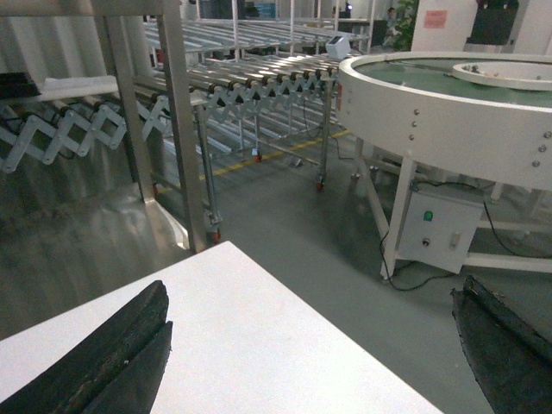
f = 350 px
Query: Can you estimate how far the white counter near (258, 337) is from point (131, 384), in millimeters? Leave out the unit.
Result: 351
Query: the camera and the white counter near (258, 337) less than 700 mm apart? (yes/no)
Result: yes
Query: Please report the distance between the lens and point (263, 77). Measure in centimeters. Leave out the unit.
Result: 179.7
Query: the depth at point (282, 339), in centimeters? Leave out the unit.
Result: 40.7
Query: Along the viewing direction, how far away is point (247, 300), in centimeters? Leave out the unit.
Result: 46.4
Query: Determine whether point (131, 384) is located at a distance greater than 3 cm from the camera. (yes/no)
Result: yes
